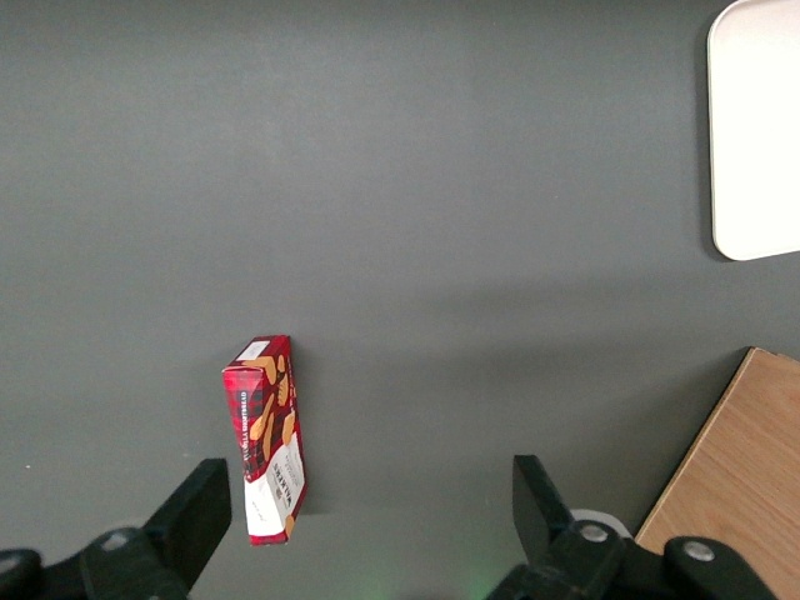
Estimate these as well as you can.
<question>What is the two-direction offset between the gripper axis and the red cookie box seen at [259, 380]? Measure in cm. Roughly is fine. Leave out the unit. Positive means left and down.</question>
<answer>(+13, +7)</answer>
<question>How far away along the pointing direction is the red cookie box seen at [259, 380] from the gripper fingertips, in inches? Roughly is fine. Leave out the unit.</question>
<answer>12</answer>
